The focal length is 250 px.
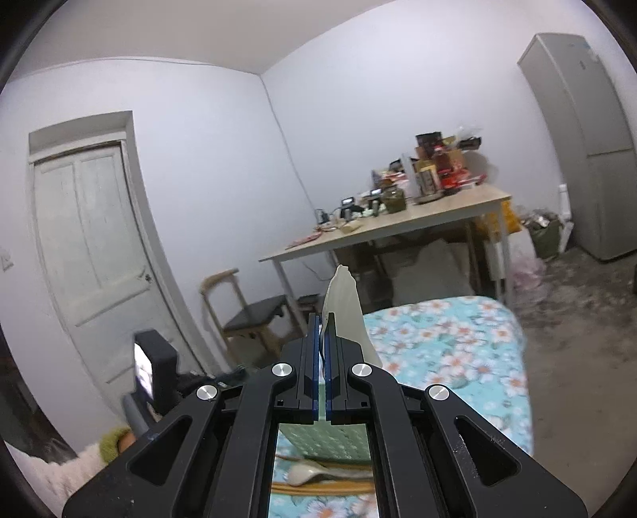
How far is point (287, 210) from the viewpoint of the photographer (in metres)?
2.312

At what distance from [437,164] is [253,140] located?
1.723m

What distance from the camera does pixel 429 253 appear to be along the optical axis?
1392mm

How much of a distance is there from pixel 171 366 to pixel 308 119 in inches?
102.04

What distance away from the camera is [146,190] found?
47.87 inches

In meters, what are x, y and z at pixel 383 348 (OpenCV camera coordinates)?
(0.140, 0.208, 0.561)

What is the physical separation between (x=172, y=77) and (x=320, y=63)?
147.0cm

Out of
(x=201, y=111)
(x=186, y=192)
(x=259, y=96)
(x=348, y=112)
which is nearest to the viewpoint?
(x=186, y=192)

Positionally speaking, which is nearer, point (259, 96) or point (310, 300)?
point (310, 300)

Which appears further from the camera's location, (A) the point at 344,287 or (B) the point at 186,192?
(B) the point at 186,192

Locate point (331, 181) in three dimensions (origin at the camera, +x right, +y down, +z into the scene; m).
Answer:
(0.061, -0.810, 2.370)

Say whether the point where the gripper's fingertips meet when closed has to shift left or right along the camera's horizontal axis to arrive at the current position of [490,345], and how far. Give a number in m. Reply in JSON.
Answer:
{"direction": "right", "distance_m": 0.332}

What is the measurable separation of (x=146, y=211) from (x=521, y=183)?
2.841 meters

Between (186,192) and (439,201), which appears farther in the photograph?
(186,192)

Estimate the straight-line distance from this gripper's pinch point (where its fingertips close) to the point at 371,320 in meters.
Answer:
0.589

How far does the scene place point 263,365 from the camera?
1598mm

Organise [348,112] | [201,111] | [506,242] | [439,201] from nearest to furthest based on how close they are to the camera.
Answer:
[506,242] < [439,201] < [201,111] < [348,112]

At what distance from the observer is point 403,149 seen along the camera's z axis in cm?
191.0

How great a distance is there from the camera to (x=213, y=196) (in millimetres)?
1655

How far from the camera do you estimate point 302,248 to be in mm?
1156

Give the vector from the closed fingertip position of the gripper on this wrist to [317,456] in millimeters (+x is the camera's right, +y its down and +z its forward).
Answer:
(-14, 272, 169)

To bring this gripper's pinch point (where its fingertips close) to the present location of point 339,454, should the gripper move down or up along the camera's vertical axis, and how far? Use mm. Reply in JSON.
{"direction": "down", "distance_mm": 247}

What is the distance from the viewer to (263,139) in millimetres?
2202

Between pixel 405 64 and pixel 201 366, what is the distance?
3.042 metres

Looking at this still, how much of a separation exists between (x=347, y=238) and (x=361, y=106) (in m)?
1.645

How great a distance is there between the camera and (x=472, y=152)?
162.9 centimetres

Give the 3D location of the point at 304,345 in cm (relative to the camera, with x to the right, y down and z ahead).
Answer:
(-0.9, 3.3, 9.5)
